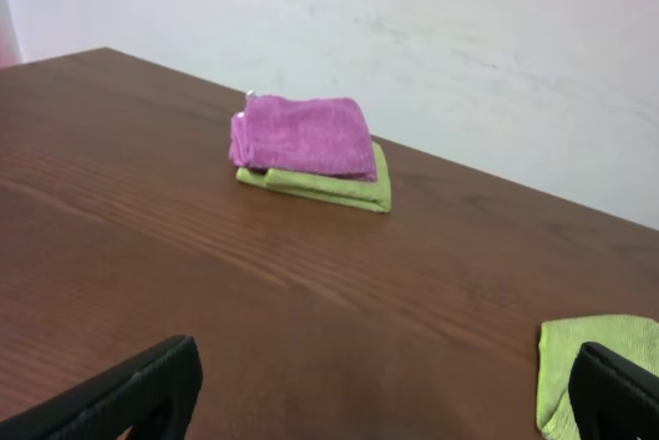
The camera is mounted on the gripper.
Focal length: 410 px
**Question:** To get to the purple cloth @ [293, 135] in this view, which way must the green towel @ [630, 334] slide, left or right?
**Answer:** Left.

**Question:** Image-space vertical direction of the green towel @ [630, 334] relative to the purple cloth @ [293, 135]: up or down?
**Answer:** Down.

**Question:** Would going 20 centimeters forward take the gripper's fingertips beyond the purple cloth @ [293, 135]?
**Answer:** No.

